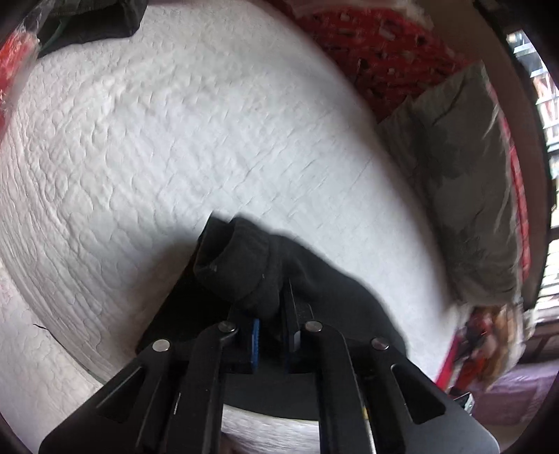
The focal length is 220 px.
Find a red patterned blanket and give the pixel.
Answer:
(384, 45)

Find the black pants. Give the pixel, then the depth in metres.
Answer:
(245, 269), 0.101 metres

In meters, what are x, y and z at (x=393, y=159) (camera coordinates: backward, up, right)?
(-0.349, 0.133, 0.237)

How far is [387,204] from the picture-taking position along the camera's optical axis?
30.8cm

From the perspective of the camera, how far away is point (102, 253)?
0.13 meters

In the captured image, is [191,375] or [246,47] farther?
[246,47]

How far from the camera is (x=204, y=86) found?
18.9 cm

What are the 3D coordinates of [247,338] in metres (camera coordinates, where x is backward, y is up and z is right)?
(-0.077, -0.043, -0.009)

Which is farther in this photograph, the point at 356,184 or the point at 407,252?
the point at 407,252

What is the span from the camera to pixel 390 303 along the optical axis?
28.1 centimetres

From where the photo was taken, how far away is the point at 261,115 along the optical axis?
21.6 centimetres

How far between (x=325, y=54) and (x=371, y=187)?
0.31m

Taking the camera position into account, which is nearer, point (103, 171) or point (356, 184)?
point (103, 171)

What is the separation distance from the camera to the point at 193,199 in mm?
170

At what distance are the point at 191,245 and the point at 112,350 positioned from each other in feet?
0.42

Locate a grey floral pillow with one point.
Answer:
(464, 195)

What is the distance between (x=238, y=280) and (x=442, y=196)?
1.475 ft

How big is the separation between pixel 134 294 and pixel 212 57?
0.27 metres

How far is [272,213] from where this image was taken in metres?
0.20

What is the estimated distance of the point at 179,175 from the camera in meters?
0.17

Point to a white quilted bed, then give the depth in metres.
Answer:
[158,140], 0.160 metres
